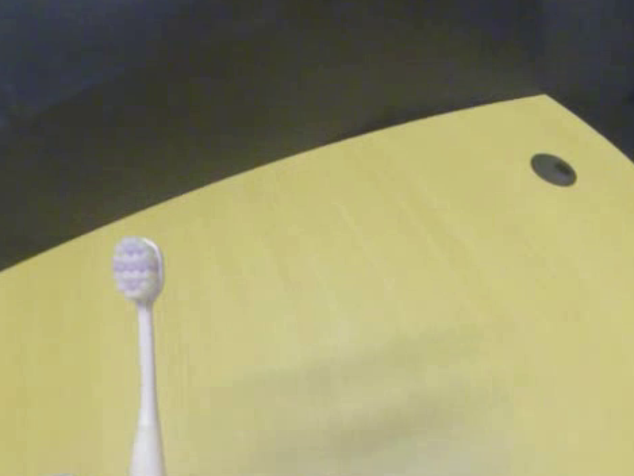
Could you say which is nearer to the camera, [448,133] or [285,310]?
[285,310]

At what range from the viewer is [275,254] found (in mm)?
422

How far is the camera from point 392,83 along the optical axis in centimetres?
47.6

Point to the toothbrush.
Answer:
[146,419]

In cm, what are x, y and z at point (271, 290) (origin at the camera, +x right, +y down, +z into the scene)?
(-4.2, 5.4, 39.2)

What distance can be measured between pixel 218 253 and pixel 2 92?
28.7 cm

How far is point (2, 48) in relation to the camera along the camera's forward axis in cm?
28.2

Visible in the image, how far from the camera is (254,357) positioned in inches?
13.47

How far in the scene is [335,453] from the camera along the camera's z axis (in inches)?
10.88

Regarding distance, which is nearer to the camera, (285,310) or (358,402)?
(358,402)

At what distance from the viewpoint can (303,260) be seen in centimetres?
41.2

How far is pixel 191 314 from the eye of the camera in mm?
383

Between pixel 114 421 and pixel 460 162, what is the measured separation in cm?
47.2

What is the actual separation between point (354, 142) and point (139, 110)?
25.7 cm

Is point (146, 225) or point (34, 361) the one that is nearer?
point (34, 361)

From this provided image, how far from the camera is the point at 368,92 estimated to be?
0.48m

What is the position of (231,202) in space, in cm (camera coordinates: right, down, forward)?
(-9.5, -4.7, 48.7)

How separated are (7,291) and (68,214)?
0.474ft
